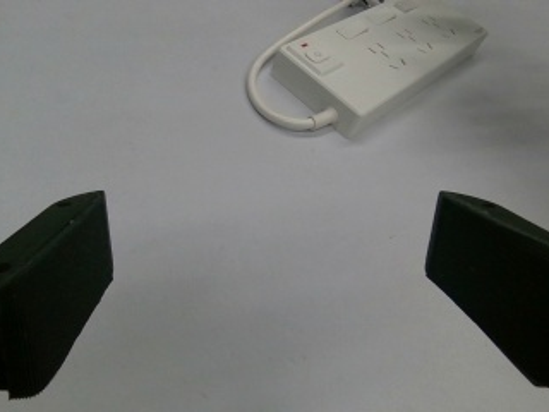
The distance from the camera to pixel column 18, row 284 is 59 millimeters.
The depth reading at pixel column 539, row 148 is 335 millimeters.
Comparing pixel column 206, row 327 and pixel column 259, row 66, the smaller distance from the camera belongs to pixel column 206, row 327.
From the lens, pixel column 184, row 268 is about 201 millimeters away.
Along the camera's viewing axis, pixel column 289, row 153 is 264 millimeters out.
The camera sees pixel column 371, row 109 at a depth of 274 millimeters.
